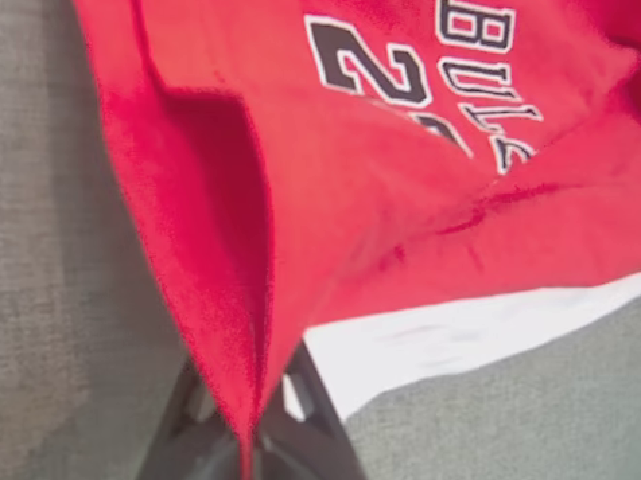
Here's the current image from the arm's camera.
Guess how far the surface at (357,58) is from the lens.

Roughly 13.5 cm.

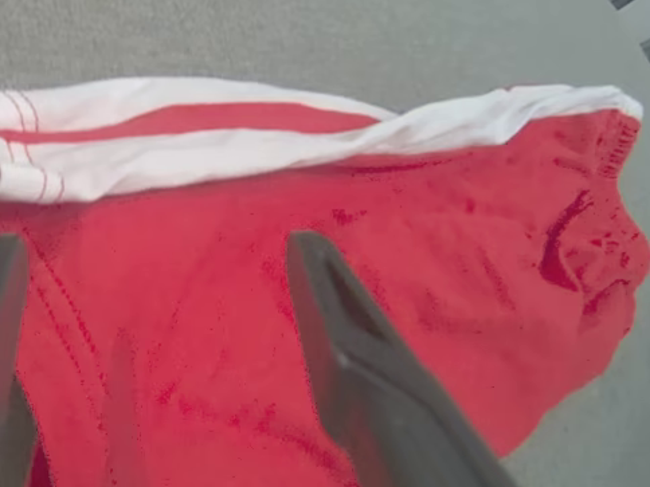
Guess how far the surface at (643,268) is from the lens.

Roughly 32.9 cm.

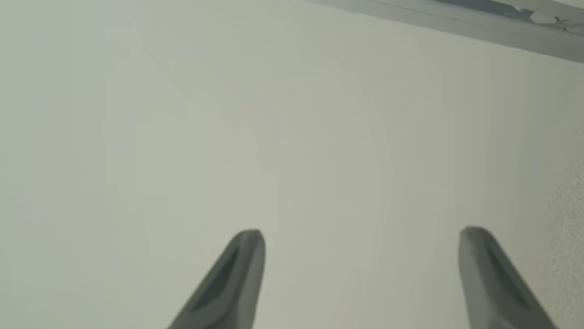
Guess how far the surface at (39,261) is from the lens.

Roughly 100.6 cm.

